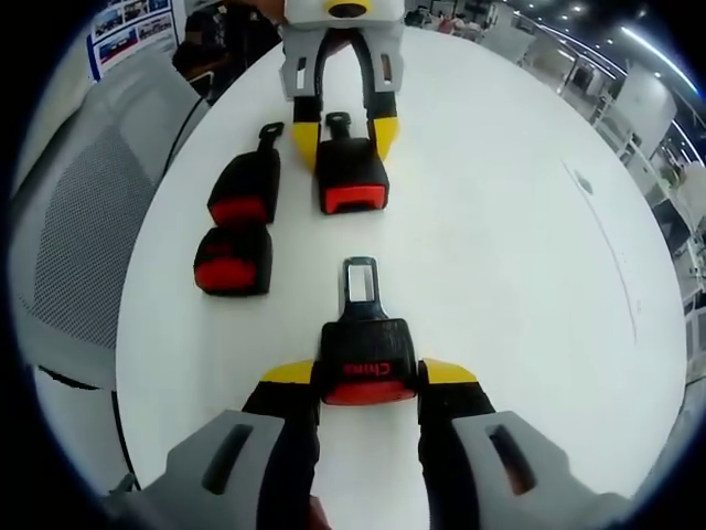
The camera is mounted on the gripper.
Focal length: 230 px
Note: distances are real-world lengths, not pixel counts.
- Judging from the image, how far is the point at 385,436 from the point at 460,107?
- Approx. 41.7 cm.
- I need to know which of the point at 247,329 and the point at 385,436 is farther from the camera.
- The point at 247,329.
- I'm wondering how far the point at 195,361 is from the point at 394,298.
- Approx. 14.8 cm.
- Of the point at 460,107 and the point at 394,298, which has the smaller depth?
- The point at 394,298.
